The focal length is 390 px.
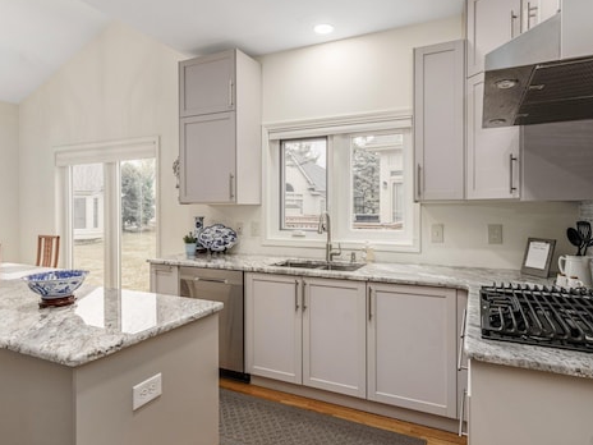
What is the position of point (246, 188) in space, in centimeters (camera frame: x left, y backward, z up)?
(42, -326, 28)

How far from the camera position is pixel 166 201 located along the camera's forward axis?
13.0ft

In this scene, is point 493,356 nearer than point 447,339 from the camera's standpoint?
Yes

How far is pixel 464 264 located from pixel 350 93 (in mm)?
1536

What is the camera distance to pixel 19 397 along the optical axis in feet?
3.94

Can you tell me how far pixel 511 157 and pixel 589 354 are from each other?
128 cm

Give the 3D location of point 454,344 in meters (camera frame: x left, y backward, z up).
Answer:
(-0.89, -2.18, -0.68)

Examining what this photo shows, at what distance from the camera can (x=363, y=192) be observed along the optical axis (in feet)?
10.2

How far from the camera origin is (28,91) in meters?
4.91

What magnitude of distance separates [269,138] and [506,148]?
1.91 m

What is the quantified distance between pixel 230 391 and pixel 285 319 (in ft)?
2.21

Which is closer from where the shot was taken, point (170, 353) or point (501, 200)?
point (170, 353)

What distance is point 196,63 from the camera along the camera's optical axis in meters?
3.29

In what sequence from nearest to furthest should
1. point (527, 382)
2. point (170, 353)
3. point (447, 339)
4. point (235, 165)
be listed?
point (527, 382)
point (170, 353)
point (447, 339)
point (235, 165)

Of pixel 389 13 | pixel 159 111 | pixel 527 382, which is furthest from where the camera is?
pixel 159 111

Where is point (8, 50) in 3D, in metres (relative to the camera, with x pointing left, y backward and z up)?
(3.15, -4.31, 1.89)

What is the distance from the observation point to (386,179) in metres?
3.02

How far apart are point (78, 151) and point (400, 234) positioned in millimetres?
3836

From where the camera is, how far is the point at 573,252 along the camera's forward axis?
2367mm

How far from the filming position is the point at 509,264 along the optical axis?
2.55m

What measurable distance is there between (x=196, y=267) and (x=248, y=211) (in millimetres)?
743

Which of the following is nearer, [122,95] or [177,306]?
[177,306]

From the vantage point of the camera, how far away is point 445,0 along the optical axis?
2.48m
